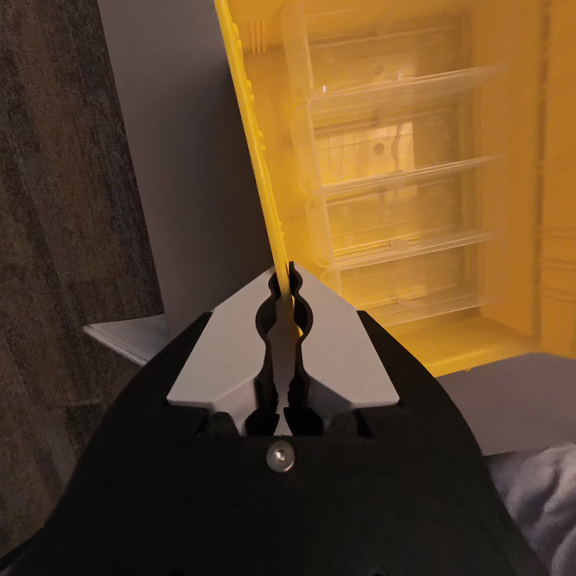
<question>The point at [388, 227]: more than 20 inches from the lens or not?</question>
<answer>No.</answer>
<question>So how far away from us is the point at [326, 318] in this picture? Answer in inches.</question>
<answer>3.6 inches.</answer>
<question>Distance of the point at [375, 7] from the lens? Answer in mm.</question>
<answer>161 millimetres.</answer>
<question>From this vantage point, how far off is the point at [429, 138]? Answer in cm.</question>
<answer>19.9 centimetres.</answer>
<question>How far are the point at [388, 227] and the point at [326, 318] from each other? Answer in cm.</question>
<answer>15.7 centimetres.</answer>
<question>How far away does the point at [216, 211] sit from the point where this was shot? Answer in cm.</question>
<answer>20.5 centimetres.</answer>
